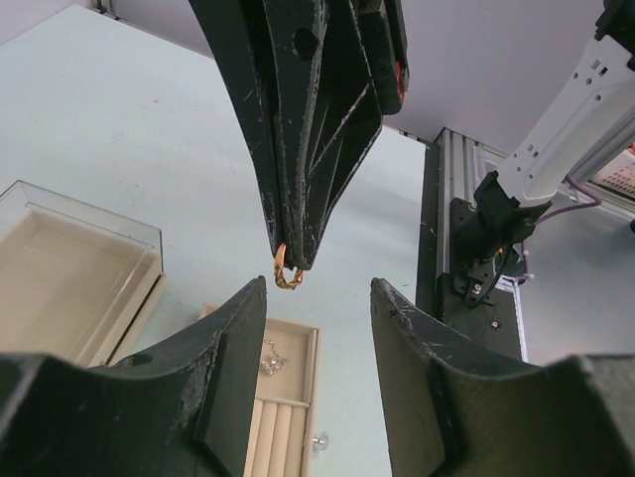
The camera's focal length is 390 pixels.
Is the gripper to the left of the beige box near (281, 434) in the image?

no

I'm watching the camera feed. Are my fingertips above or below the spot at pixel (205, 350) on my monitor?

above

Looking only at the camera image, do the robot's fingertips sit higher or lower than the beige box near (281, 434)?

higher

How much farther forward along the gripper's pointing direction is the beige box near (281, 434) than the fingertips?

1.2 cm

